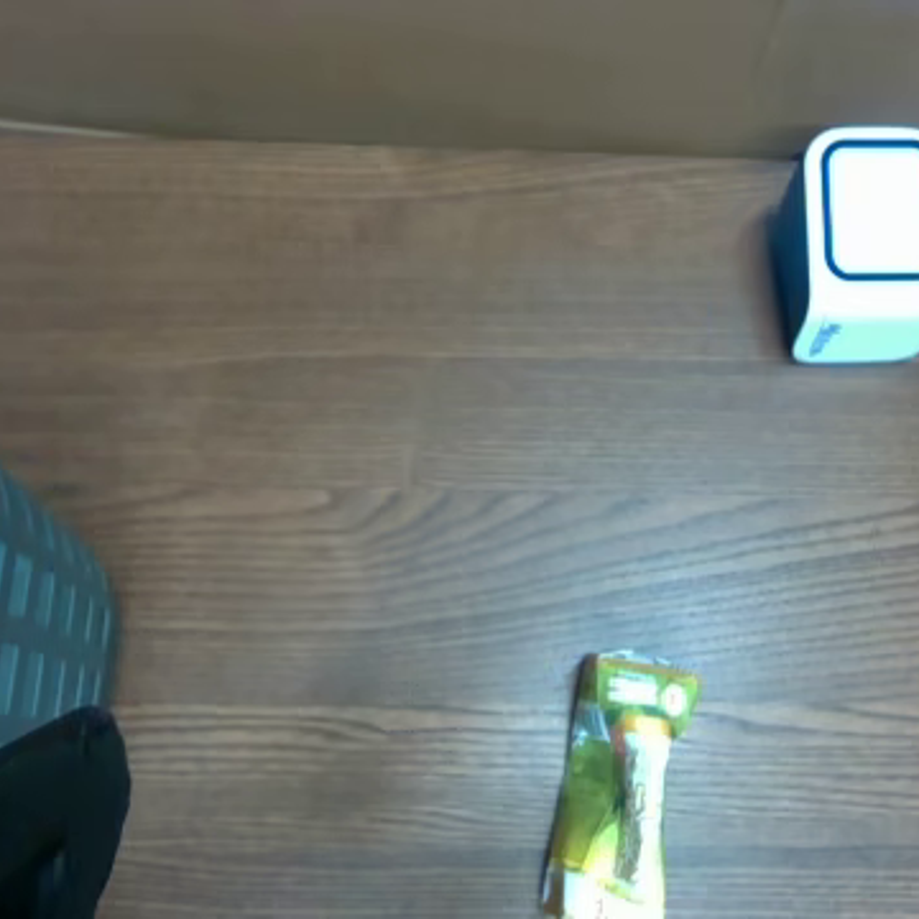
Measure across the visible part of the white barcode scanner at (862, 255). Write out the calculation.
Real size ≈ 13.8 cm
Edge pixels: (862, 128), (862, 361)
Apparent size = 361 - 128 = 233 px
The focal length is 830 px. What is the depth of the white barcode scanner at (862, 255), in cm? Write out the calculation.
Distance = focal length · real size / apparent size = 830 · 13.8 / 233 = 49.2 cm
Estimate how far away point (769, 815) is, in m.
0.44
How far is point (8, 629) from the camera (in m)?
0.32
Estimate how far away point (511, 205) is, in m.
0.56
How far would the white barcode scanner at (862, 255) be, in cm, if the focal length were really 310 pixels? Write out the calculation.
Distance = focal length · real size / apparent size = 310 · 13.8 / 233 = 18.4 cm
